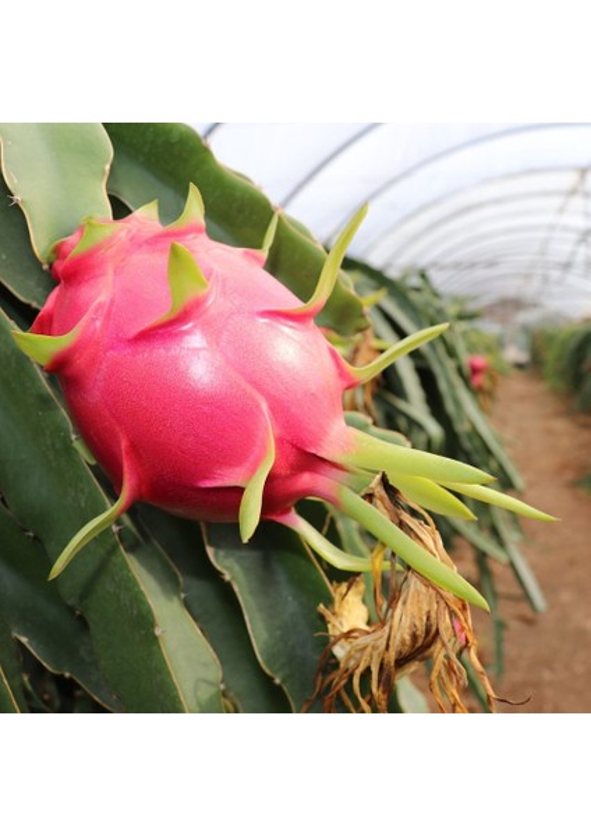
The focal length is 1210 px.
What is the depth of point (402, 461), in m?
0.359
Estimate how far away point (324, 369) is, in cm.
37.0
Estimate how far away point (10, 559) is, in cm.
42.6
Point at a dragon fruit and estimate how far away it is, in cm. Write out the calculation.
Location: (223, 386)
Edge pixels: (52, 269), (482, 599)
Size in the image = √((482 − 52)² + (599 − 269)²) = 542 px
True size ≈ 16.5 cm
Distance from the camera = focal length × true size / size in the image = 1210 × 16.5 / 542 = 36.8 cm
